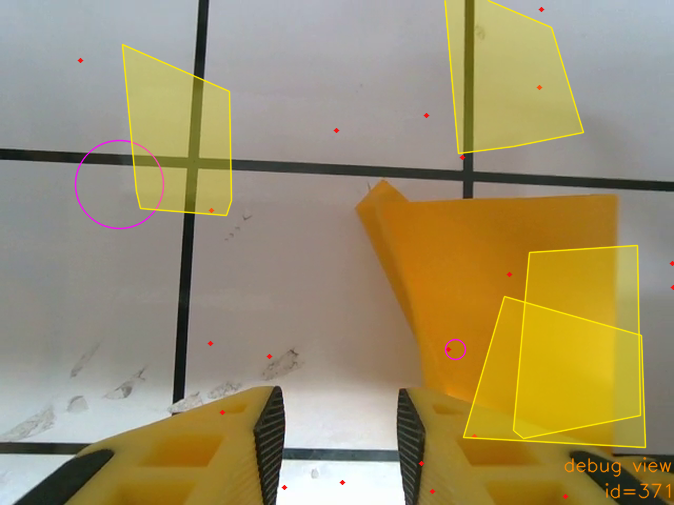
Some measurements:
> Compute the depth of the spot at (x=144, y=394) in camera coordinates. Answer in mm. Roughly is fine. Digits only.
142
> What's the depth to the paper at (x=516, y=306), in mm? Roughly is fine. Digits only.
147
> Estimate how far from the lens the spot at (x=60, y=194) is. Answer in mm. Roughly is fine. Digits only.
145
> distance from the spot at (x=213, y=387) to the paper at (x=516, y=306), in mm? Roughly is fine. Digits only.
110
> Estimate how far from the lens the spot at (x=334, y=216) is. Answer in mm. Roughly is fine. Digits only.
149
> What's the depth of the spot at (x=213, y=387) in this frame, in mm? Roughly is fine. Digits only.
143
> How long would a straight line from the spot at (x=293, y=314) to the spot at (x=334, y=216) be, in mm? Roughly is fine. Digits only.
37
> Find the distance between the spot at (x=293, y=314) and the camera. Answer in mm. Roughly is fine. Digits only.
146
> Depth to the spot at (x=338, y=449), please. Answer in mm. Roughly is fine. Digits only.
143
